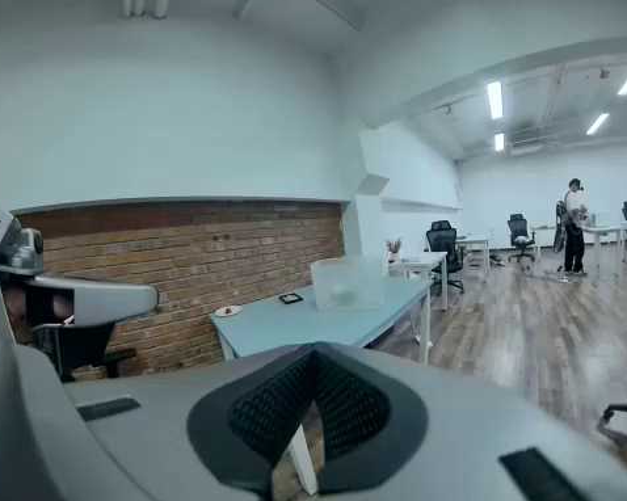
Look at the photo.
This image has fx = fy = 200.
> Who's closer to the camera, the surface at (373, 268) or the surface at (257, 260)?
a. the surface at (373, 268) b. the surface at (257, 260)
a.
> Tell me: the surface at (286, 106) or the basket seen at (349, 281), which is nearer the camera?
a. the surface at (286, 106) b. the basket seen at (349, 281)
b.
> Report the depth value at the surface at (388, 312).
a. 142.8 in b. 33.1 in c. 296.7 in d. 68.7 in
b.
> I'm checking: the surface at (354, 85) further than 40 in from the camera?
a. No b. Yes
b.
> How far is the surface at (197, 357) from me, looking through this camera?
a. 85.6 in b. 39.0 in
b.
